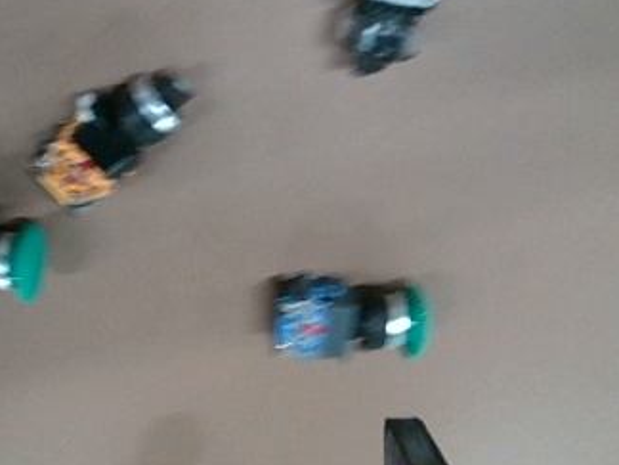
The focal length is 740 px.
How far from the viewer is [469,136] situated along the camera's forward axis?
378mm

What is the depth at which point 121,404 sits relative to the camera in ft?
1.40

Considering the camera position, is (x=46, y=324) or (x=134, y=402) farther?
(x=134, y=402)

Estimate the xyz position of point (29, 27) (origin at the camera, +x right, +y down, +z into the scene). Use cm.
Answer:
(-12.5, -9.1, 31.3)

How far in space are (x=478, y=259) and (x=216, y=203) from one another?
14.7 cm

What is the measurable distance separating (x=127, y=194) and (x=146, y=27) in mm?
85

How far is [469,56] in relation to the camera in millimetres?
356

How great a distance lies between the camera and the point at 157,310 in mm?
400

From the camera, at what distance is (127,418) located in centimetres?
43.3

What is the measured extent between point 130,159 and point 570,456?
1.137 ft

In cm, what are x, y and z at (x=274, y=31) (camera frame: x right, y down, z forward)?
(-1.6, -9.2, 33.3)

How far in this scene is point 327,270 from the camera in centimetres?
40.4

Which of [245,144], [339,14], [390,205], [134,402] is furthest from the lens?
[134,402]

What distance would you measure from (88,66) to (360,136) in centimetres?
13.5

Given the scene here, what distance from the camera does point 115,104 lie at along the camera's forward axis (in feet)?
1.06

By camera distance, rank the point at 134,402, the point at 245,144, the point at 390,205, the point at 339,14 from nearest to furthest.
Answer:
1. the point at 339,14
2. the point at 245,144
3. the point at 390,205
4. the point at 134,402

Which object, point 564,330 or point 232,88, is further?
point 564,330

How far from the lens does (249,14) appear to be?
1.074ft

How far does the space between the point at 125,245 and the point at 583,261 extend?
0.25 metres

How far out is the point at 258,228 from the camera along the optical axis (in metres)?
0.38

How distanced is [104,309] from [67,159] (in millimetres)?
103

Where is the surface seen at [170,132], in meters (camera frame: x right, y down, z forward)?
(-0.067, -0.048, 0.350)

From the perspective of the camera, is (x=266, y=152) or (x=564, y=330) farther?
(x=564, y=330)
